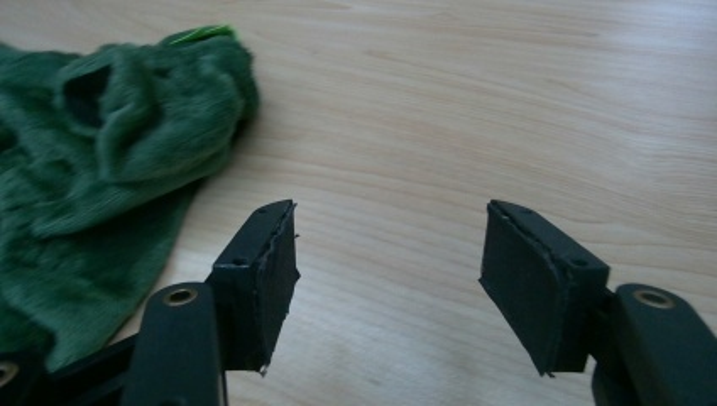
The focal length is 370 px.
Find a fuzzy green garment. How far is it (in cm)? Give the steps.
Pixel: (120, 115)
Opposite edges: (129, 44), (129, 315)
Size in the image = 315 - 44 = 271 px
Real size: about 11.8 cm
Distance from the camera = focal length * real size / size in the image = 370 * 11.8 / 271 = 16.1 cm
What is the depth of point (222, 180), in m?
0.190
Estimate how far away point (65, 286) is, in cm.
15.1
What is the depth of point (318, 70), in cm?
24.0
